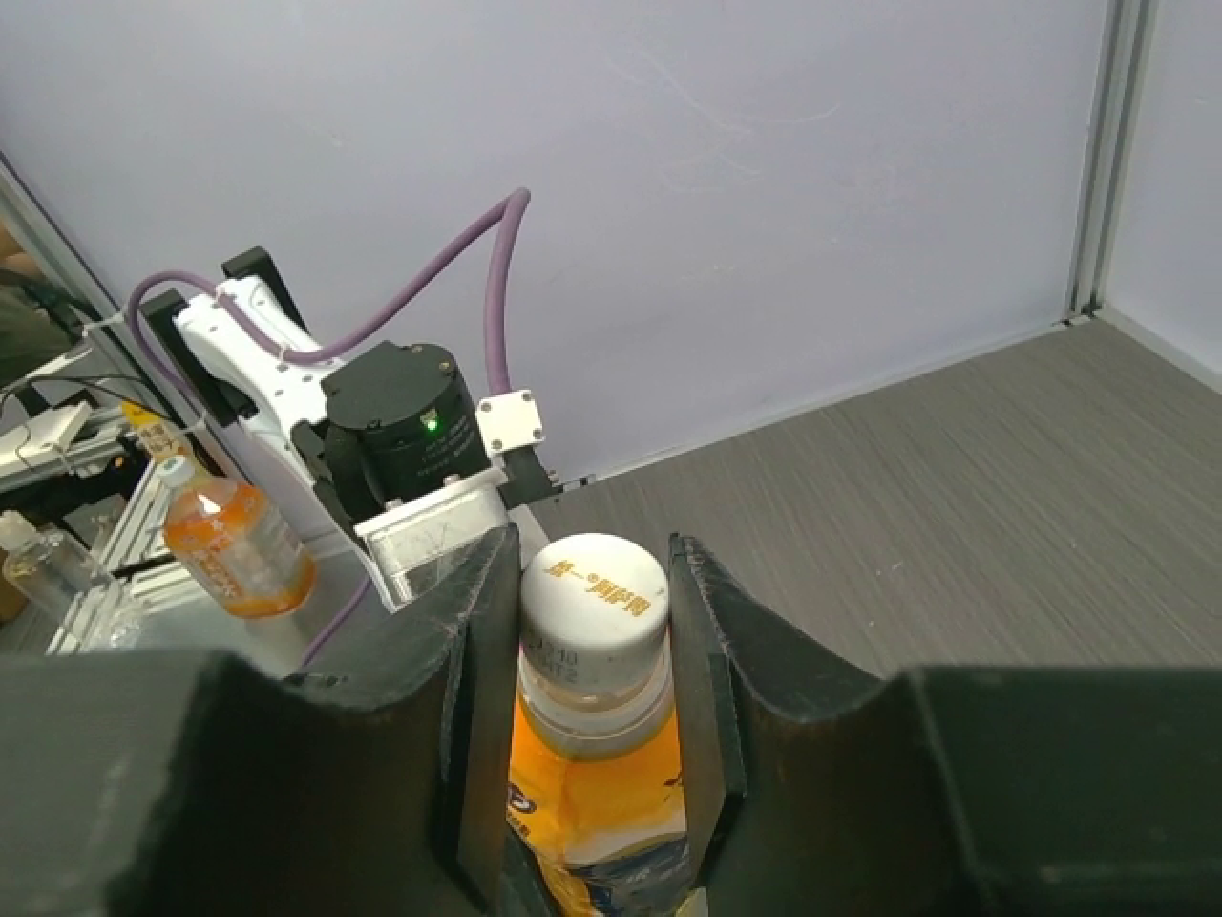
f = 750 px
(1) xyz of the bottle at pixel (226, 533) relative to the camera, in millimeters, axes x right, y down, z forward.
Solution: (-382, 75, 732)
